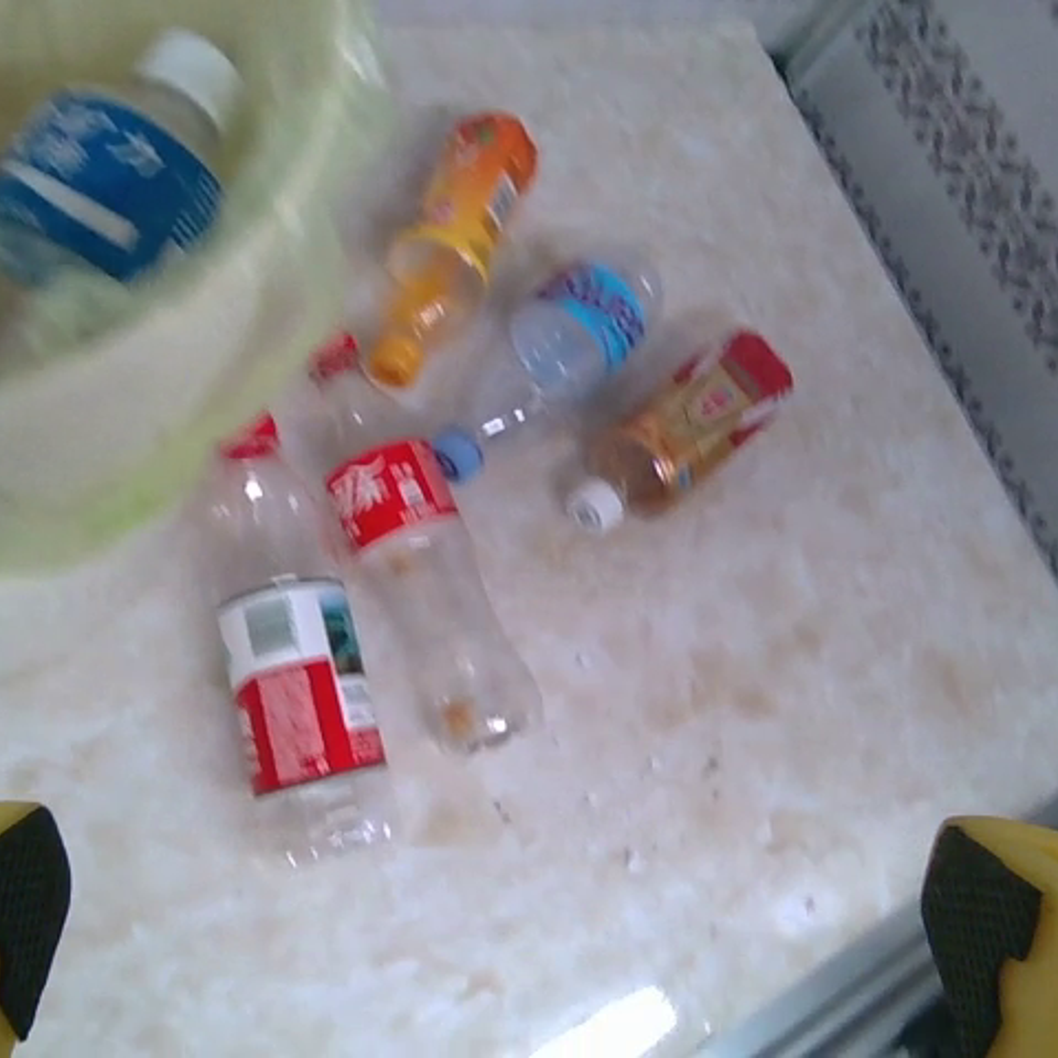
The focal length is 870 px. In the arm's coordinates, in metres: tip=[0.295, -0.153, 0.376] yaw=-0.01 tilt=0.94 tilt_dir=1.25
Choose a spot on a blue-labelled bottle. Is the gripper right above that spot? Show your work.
Blue-labelled bottle: pixel (95, 188)
Where the gripper would land: (188, 901)
Offset right in the picture ≈ -0.072 m
Offset up in the picture ≈ 0.173 m
Picture right, in the arm's axes = (cos(yaw), sin(yaw)) = (cos(-0.01), sin(-0.01)) = (1.000, -0.010)
Picture up, in the arm's axes = (-sin(yaw), cos(yaw)) = (0.010, 1.000)
Move = offset right * picture right + offset up * picture up = -0.072 * (1.000, -0.010) + 0.173 * (0.010, 1.000) = (-0.070, 0.174) m
Goal = tip + move = (0.295, -0.153) + (-0.070, 0.174) = (0.225, 0.021) m
Distance to move = sqrt((-0.070)^2 + 0.174^2) = 0.188 m
Lined up (within 0.02 m)? 0.188 >= 0.02, so no
